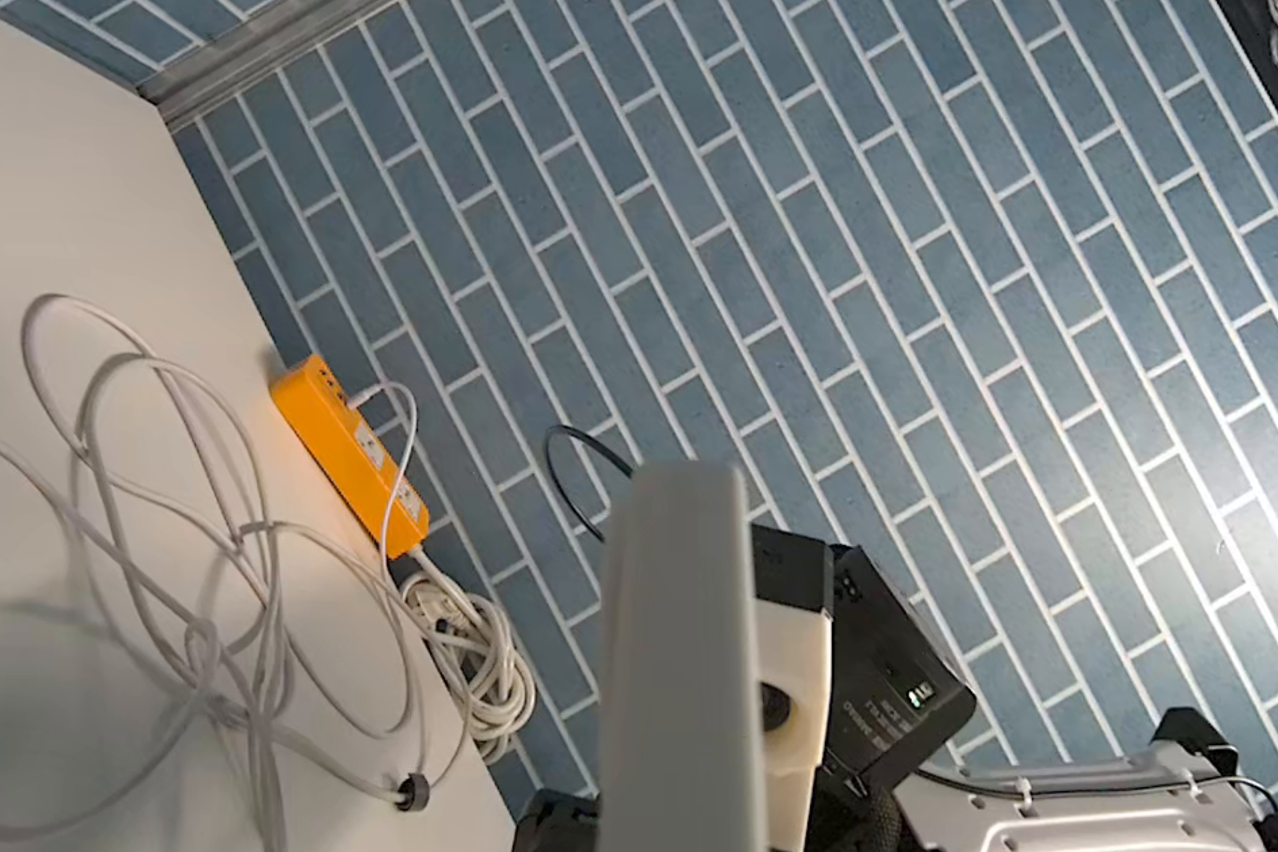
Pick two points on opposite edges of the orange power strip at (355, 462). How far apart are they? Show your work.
Physical size: about 15.9 cm
Opposite edges: (290, 369), (415, 546)
Apparent size = sqrt((415 - 290)^2 + (546 - 369)^2) = 217 px
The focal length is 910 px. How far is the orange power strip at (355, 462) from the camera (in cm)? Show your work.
Depth = focal length * physical size / apparent size = 910 * 15.9 / 217 = 66.7 cm
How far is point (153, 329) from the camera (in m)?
0.542
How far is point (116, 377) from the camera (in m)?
0.485
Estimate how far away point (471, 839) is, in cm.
62.2
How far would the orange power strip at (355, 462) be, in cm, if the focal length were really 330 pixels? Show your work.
Depth = focal length * physical size / apparent size = 330 * 15.9 / 217 = 24.2 cm
